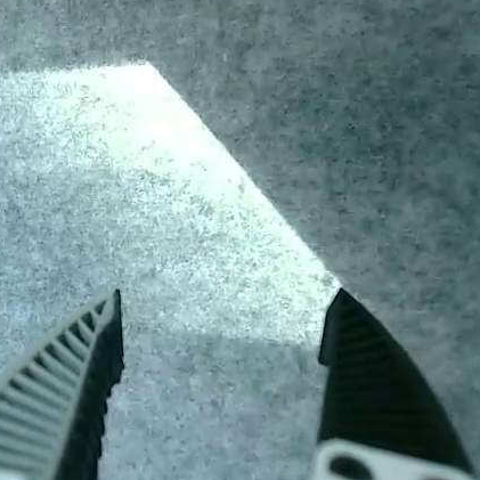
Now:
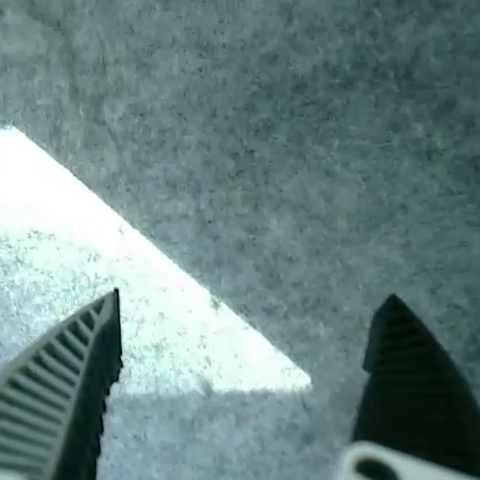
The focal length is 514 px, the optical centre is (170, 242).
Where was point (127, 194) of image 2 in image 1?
[255, 150]
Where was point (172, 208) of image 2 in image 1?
[301, 172]
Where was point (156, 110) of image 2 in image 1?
[305, 68]
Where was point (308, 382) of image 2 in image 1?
hidden
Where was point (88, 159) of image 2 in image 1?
[221, 107]
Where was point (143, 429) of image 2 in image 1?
[223, 394]
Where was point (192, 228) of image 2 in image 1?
[318, 197]
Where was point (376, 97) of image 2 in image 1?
out of view
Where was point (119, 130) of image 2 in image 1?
[259, 83]
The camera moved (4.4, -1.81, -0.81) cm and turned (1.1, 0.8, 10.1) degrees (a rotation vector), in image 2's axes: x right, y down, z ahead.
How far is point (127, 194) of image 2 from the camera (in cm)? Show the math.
In image 1: (255, 150)
Lens distortion: small
Corrected for the turn = (255, 150) rotated by (-1.1, -0.8, -10.1) degrees = (231, 148)
Disparity in x = 231 - 127 = 104 px
Pixels from centre = 231 - 170 = 61 px
Depth = (focal length × move right - pixels from centre × move ahead) / disparity = (514 × 4.4 - 61 × (-0.81)) / 104 = (2261.6 - (-49.41)) / 104 = 2311.01 / 104 = 22.2 cm
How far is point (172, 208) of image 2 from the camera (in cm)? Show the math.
In image 1: (301, 172)
Lens distortion: small
Corrected for the turn = (301, 172) rotated by (-1.1, -0.8, -10.1) degrees = (280, 161)
Disparity in x = 280 - 172 = 108 px
Pixels from centre = 280 - 170 = 110 px
Depth = (focal length × move right - pixels from centre × move ahead) / disparity = (514 × 4.4 - 110 × (-0.81)) / 108 = (2261.6 - (-89.1)) / 108 = 2350.7 / 108 = 21.8 cm
